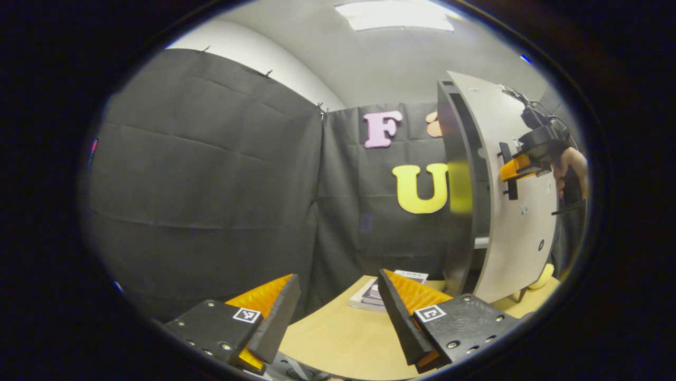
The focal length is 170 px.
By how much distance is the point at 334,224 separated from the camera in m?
1.057

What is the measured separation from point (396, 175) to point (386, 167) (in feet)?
0.299

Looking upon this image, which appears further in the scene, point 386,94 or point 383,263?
point 386,94

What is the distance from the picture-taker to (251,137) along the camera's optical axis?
72.6 centimetres

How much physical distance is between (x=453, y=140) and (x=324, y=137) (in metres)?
0.956

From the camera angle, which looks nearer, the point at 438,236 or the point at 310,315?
the point at 310,315

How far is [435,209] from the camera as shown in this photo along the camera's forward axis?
32.65 inches

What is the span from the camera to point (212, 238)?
52.4 centimetres

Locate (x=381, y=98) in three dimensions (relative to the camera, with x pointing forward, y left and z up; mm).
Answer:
(2318, -738, 1764)

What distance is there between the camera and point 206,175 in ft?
1.733

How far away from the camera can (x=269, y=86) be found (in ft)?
2.645

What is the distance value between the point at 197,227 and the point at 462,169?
37.85 inches

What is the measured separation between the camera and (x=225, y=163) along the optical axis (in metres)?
0.608

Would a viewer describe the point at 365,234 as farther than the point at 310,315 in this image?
Yes

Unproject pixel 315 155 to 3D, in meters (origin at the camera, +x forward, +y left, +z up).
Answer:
(1.151, 0.146, 0.290)

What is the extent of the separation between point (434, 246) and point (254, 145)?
114.6 cm

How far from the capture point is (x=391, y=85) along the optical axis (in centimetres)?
194.6

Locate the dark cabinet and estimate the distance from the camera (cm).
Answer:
[456,174], 50.6 cm

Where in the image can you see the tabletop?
[338, 339]

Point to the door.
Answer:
(520, 233)
